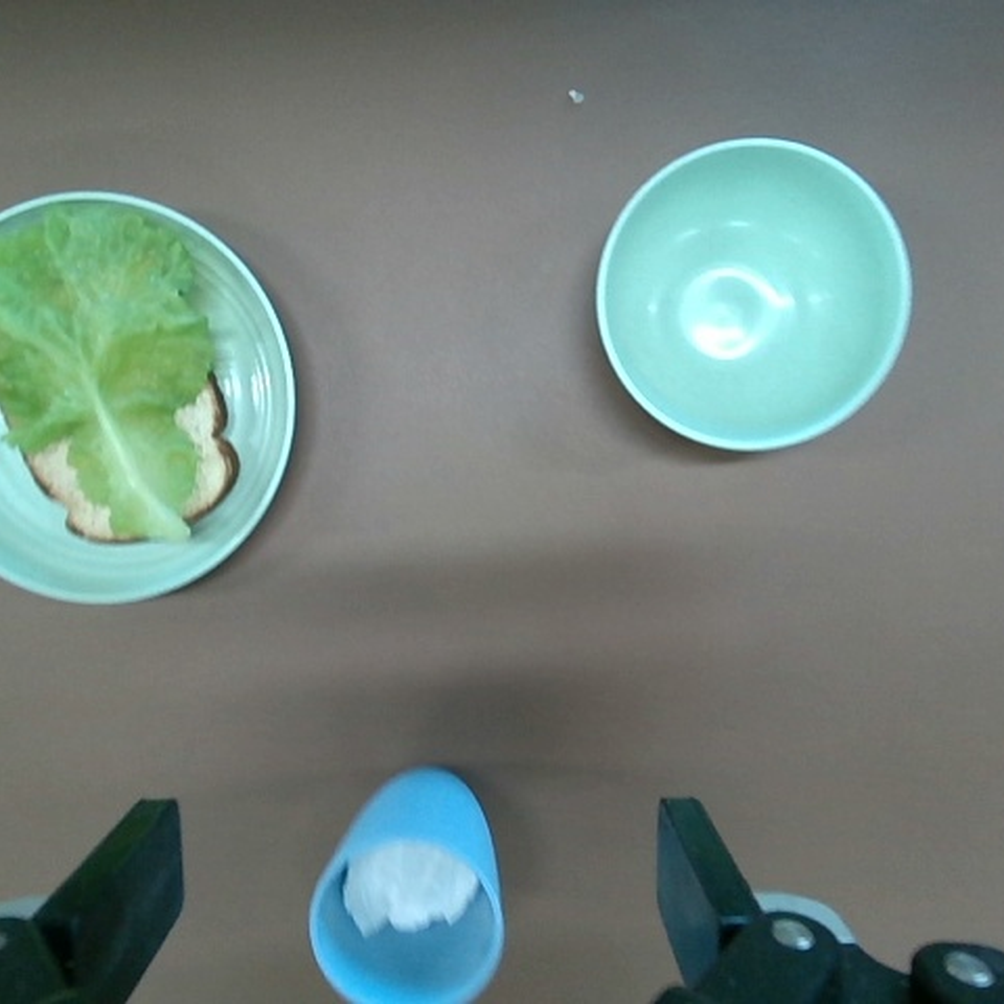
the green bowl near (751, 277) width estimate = 13.7 cm
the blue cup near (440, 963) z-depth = 36.5 cm
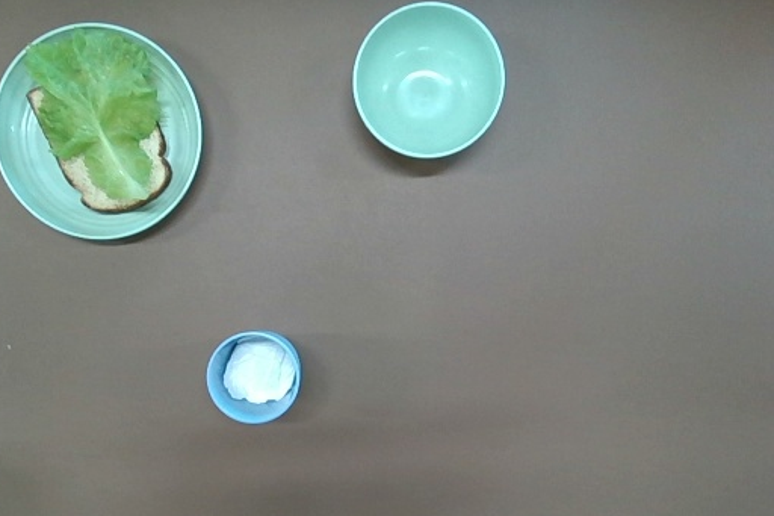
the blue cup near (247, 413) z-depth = 55.0 cm
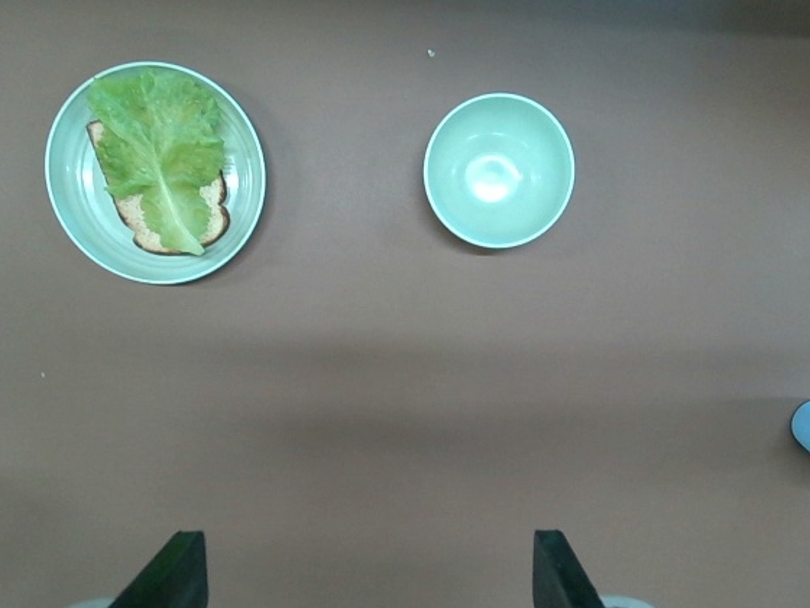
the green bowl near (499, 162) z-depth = 53.5 cm
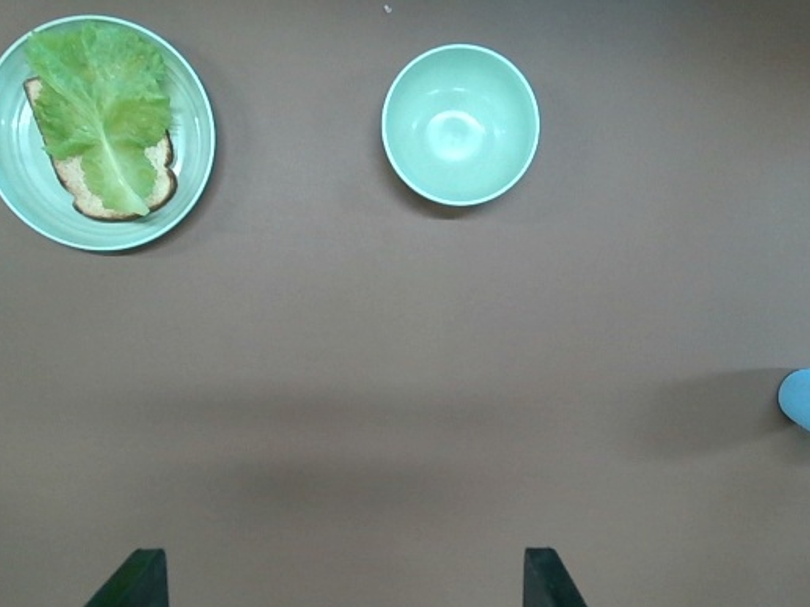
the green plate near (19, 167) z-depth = 53.3 cm
